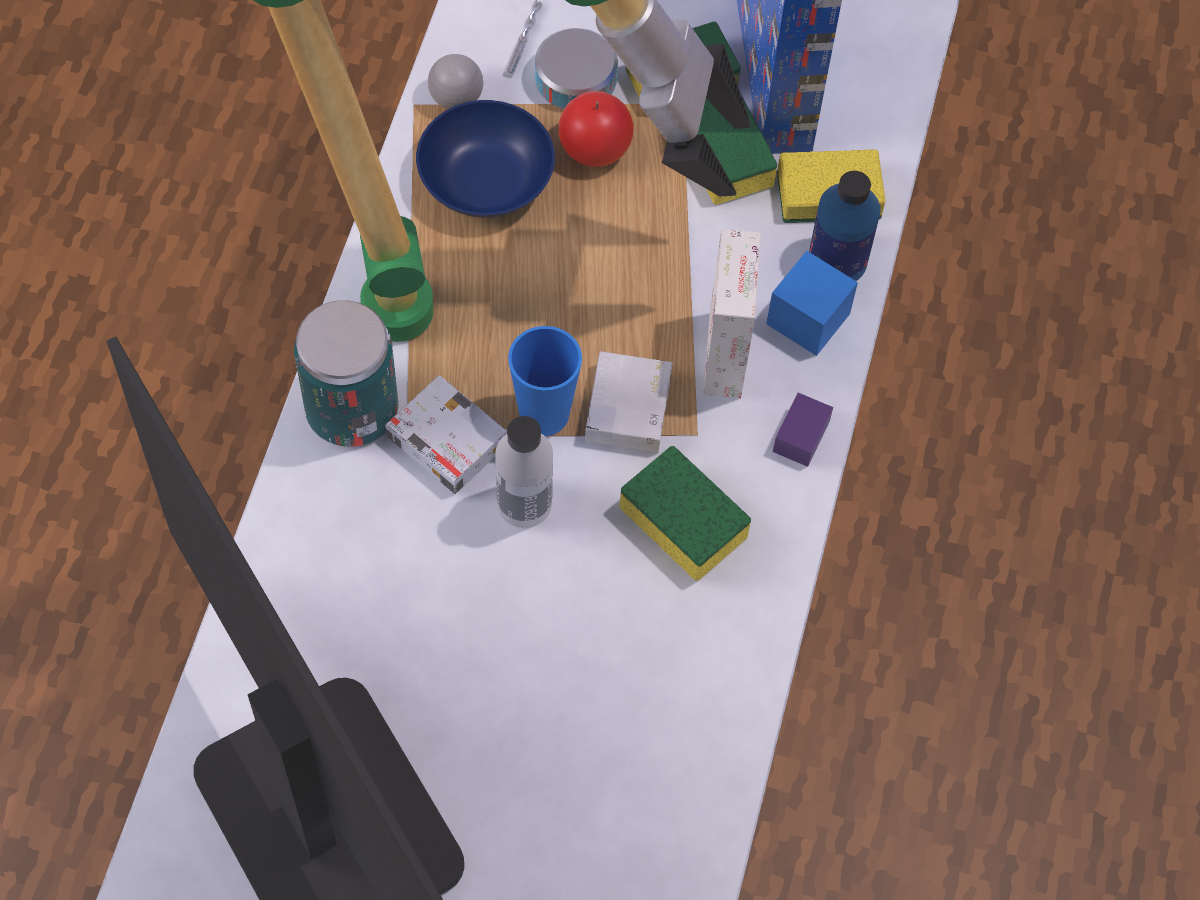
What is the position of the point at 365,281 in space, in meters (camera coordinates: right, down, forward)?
(-0.227, -0.163, 2.189)

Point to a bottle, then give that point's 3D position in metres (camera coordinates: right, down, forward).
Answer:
(846, 224), at (0.234, -0.214, 2.151)

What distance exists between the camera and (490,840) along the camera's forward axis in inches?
77.64

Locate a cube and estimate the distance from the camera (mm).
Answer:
(811, 303), 2160 mm

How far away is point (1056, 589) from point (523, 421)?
1.051 metres

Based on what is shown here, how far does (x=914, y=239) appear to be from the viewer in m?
3.039

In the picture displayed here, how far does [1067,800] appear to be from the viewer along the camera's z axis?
2686mm

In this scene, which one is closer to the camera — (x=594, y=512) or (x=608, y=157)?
(x=594, y=512)

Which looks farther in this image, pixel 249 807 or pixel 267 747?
pixel 249 807

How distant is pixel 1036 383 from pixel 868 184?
0.885 m

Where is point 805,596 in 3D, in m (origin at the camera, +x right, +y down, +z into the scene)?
(0.189, 0.135, 2.086)

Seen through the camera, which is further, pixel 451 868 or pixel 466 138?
pixel 466 138

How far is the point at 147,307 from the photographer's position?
295.8 centimetres

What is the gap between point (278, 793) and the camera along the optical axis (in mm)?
1932

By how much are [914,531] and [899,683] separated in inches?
8.12

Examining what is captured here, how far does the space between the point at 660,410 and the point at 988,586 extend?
821mm

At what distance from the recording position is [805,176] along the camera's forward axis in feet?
7.412

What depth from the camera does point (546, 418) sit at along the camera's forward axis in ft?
6.932

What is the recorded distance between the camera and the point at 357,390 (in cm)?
204.4
